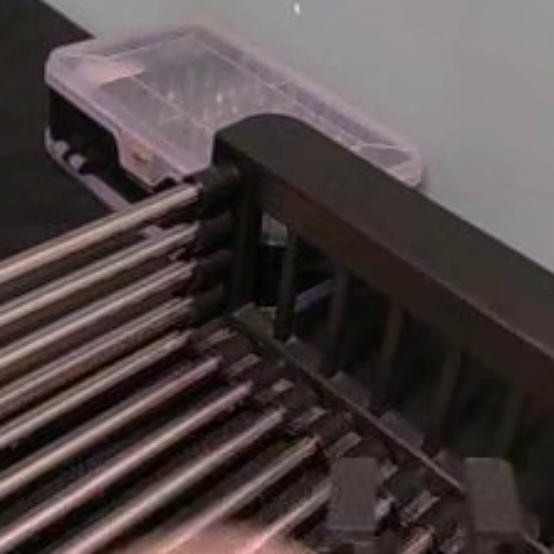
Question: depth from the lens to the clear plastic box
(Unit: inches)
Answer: approximately 15.5 inches

